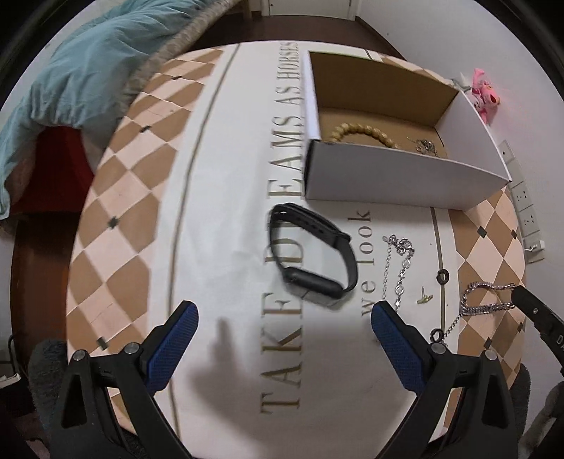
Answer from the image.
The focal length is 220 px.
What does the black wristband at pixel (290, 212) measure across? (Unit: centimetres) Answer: 5.4 centimetres
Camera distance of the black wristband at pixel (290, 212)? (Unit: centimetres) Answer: 15.4 centimetres
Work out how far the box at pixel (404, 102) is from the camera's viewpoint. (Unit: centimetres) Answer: 17.5 centimetres
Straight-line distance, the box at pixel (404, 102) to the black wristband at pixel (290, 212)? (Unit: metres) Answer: 0.184 metres
